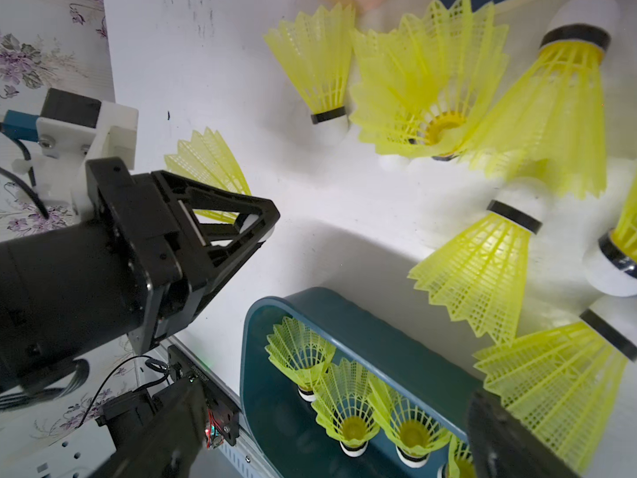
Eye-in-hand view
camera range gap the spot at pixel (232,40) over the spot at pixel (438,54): 15.2 cm
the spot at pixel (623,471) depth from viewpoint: 15.9 cm
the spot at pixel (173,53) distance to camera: 35.7 cm
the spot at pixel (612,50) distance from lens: 13.2 cm
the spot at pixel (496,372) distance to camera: 15.3 cm
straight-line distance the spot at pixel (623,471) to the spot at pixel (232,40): 41.2 cm
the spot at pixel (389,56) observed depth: 14.1 cm
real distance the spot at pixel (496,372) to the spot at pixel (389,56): 15.9 cm
